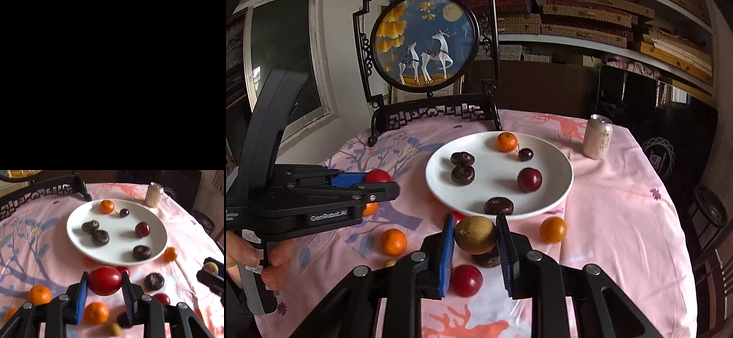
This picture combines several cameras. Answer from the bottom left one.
The width of the red plum @ (105, 281) is 0.032 m.
The range from the camera to the red plum @ (105, 281) is 0.105 m.
